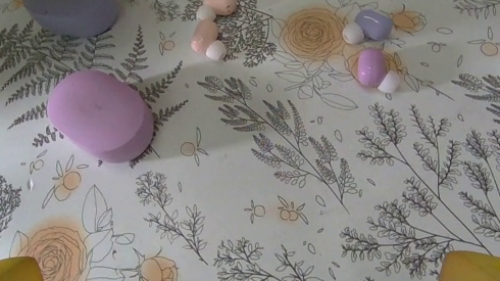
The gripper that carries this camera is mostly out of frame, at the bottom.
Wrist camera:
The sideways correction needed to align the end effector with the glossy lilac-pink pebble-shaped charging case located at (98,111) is 7.2 cm left.
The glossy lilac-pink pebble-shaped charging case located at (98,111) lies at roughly 20.6 cm from the camera.
